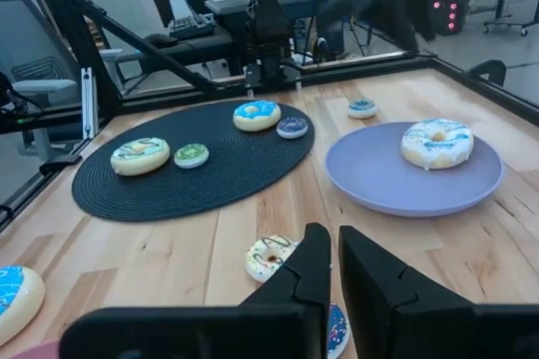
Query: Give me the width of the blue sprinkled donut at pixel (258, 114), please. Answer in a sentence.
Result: It's about 78 millimeters across.
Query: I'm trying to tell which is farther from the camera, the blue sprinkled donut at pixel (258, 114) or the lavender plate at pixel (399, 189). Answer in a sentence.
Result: The blue sprinkled donut, it's more distant.
